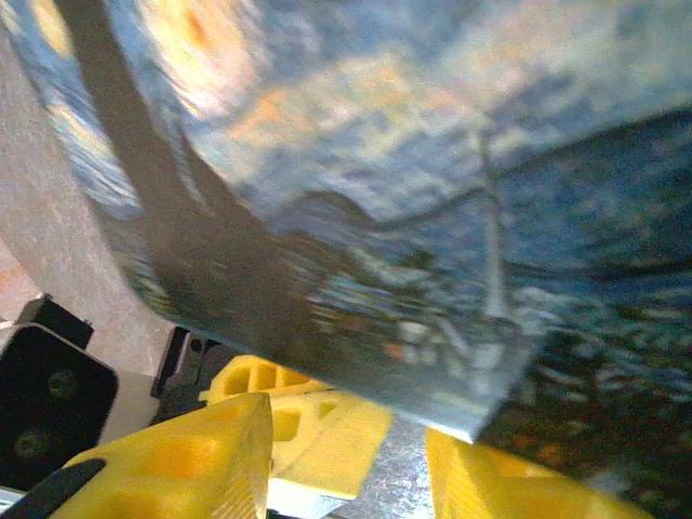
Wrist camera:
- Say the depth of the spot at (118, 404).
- I'd say 15.9 cm.
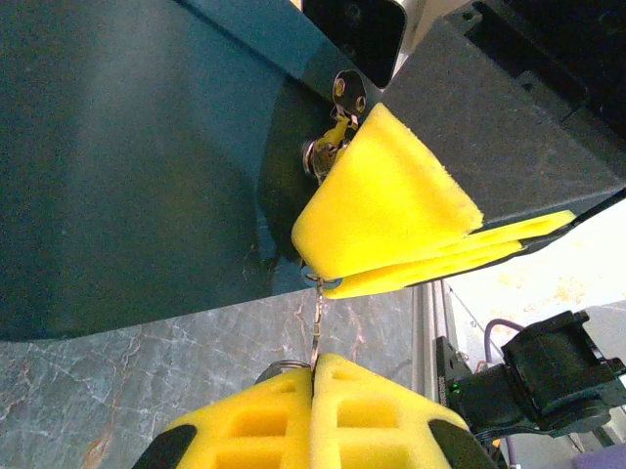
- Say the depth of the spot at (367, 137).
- I'd say 8.9 cm.
